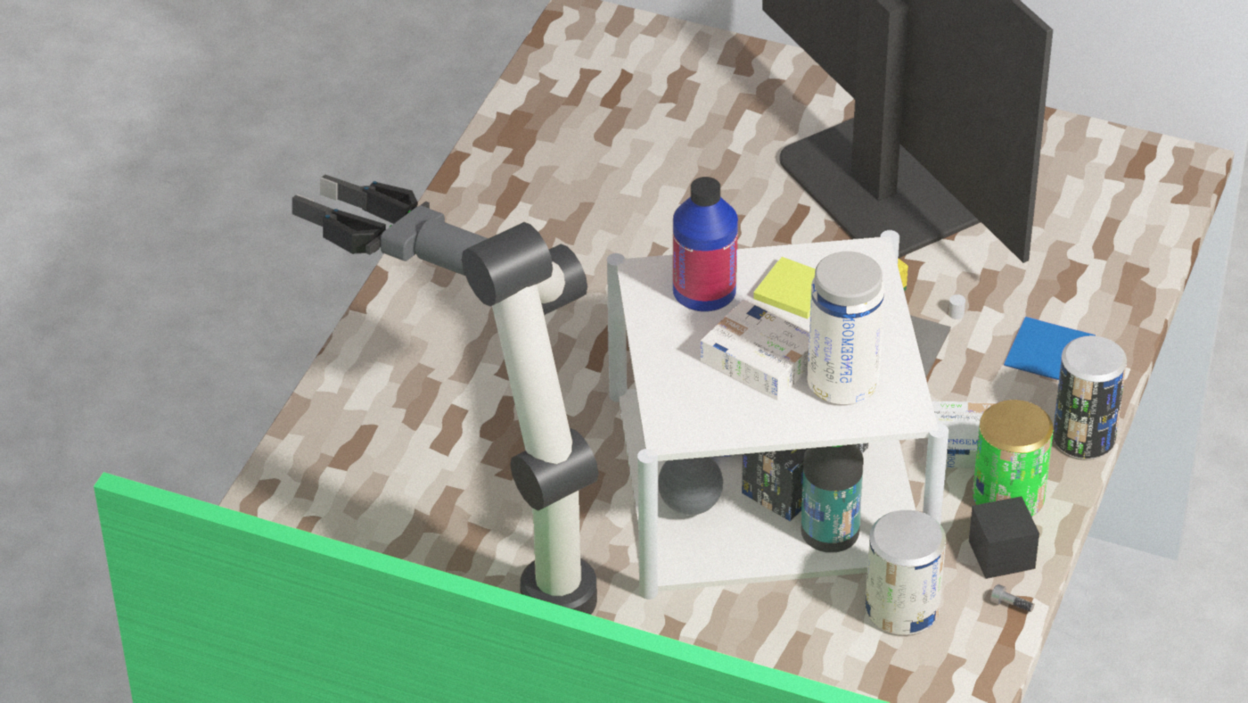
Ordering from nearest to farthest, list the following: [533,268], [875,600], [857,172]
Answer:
1. [533,268]
2. [875,600]
3. [857,172]

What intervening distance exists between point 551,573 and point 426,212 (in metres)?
0.406

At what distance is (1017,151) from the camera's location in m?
3.390

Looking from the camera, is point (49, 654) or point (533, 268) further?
point (49, 654)

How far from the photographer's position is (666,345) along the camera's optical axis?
3.220m

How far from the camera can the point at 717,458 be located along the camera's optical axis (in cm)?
337.1

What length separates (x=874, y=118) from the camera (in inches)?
141.13

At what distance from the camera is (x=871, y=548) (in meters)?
3.153

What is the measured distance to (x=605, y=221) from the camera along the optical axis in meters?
3.647

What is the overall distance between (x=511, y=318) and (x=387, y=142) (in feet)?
6.084

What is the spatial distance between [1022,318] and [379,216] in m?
0.715

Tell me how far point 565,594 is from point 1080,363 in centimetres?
57.9

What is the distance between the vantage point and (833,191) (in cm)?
366.4

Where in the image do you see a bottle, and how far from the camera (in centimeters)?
[705,248], 319.4 centimeters

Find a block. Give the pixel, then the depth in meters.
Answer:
(1004, 537), 3.227 meters

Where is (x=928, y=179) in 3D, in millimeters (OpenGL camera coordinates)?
(345, 194, -3677)

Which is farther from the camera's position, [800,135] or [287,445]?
[800,135]

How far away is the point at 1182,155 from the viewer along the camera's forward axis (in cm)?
371.7

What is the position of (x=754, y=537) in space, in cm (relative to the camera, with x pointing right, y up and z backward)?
(13.2, -18.9, -329.1)
